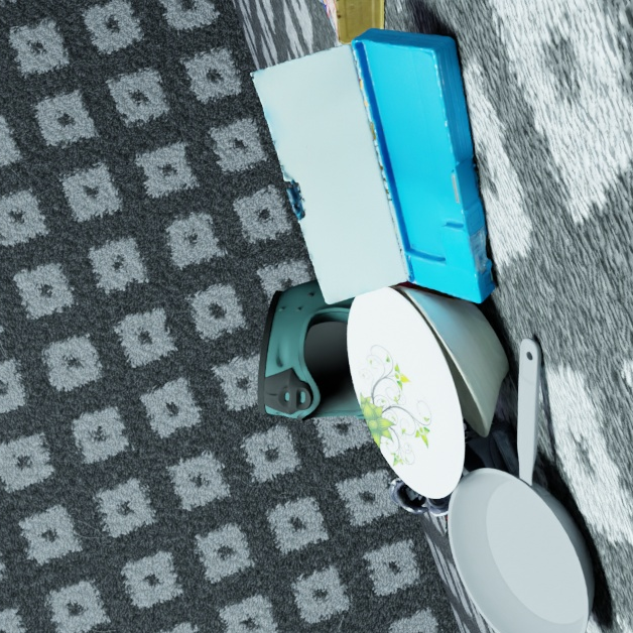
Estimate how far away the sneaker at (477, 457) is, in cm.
108.5
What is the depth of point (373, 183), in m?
0.776
